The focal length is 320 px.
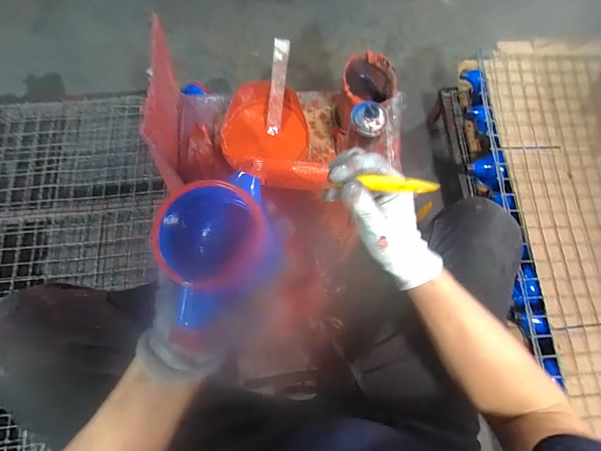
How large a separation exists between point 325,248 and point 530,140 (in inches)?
20.78

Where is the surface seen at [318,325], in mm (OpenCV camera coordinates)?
(46, 241, 781)

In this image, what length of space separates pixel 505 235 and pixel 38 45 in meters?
1.352

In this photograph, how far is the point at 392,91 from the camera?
581mm

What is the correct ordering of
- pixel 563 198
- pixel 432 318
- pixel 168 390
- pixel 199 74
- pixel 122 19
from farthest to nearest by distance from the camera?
1. pixel 122 19
2. pixel 199 74
3. pixel 563 198
4. pixel 432 318
5. pixel 168 390

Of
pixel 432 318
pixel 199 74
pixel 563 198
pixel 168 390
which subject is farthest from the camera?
pixel 199 74

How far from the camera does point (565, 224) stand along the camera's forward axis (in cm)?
63.7

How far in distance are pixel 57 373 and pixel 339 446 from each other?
28.9 cm

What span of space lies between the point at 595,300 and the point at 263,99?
74.3 centimetres

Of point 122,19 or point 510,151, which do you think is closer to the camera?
point 510,151

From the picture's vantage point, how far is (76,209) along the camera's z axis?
2.541ft

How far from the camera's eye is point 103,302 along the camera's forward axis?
41.9cm

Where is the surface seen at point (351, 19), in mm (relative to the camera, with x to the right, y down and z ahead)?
(173, -698, 1042)

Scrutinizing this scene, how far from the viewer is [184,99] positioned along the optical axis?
701 mm

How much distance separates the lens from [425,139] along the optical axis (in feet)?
3.081

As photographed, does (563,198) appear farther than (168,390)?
Yes

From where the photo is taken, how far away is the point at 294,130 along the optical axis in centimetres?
57.6

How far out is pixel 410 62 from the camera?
3.196 ft

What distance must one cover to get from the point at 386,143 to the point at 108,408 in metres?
0.615

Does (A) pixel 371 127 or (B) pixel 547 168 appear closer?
(A) pixel 371 127

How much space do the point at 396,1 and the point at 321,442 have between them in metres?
1.256

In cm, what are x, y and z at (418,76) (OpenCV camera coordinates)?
(37.5, -47.2, 97.2)

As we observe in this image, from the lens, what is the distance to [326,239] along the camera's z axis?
794 millimetres
